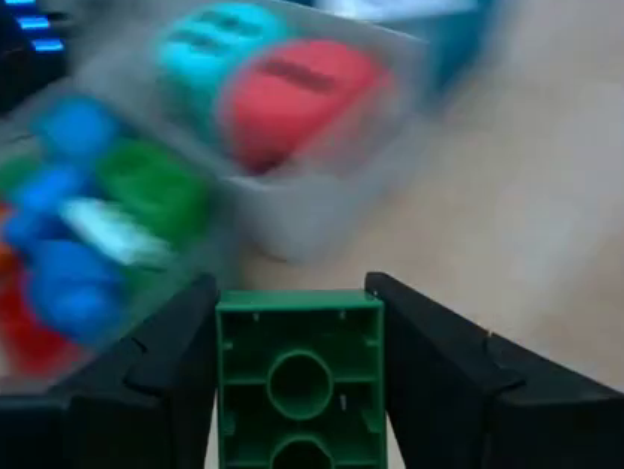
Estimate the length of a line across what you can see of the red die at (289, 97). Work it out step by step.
True size ≈ 9.5 cm
Opposite edges: (226, 136), (363, 52)
Size in the image = √((363 - 226)² + (136 - 52)²) = 161 px
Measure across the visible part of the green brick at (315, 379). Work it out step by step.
True size ≈ 2.9 cm
Opposite edges: (220, 381), (383, 379)
Size in the image = √((383 - 220)² + (381 - 379)²) = 163 px
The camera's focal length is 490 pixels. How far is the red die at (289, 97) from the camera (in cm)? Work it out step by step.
Distance from the camera = focal length × true size / size in the image = 490 × 9.5 / 161 = 28.9 cm
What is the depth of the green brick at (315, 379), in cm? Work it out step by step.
Distance from the camera = focal length × true size / size in the image = 490 × 2.9 / 163 = 8.7 cm
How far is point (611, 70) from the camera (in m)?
0.337
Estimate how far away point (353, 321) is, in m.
0.090
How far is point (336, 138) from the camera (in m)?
0.245
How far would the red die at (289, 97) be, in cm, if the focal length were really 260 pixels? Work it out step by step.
Distance from the camera = focal length × true size / size in the image = 260 × 9.5 / 161 = 15.3 cm
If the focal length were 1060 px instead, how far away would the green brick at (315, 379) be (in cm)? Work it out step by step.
Distance from the camera = focal length × true size / size in the image = 1060 × 2.9 / 163 = 18.9 cm
